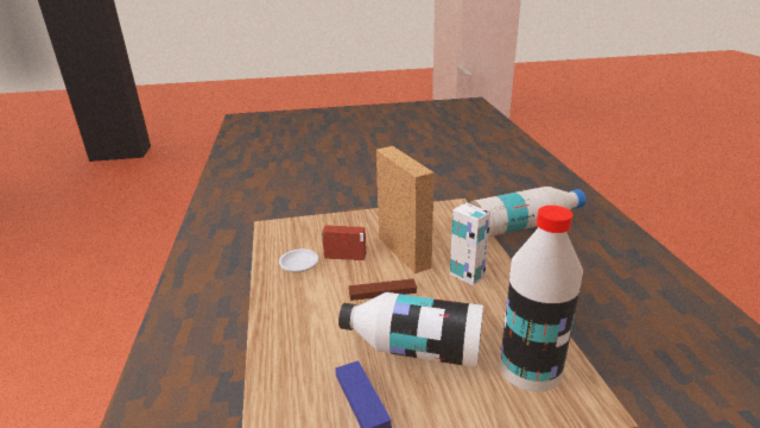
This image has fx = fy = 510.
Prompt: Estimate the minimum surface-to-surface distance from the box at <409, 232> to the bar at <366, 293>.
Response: 24 millimetres

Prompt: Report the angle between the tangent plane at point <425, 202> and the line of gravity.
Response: 0 degrees

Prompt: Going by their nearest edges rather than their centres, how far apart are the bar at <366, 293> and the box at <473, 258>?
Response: 55 millimetres

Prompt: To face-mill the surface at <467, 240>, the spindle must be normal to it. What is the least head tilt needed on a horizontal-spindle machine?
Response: 0 degrees

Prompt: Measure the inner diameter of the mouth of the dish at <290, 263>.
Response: 50 millimetres

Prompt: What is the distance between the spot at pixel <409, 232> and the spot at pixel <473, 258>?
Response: 94 millimetres

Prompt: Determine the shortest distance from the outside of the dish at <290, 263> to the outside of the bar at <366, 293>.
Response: 73 millimetres

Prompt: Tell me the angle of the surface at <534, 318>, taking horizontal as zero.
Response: 90 degrees

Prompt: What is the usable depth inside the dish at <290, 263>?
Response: 7 millimetres

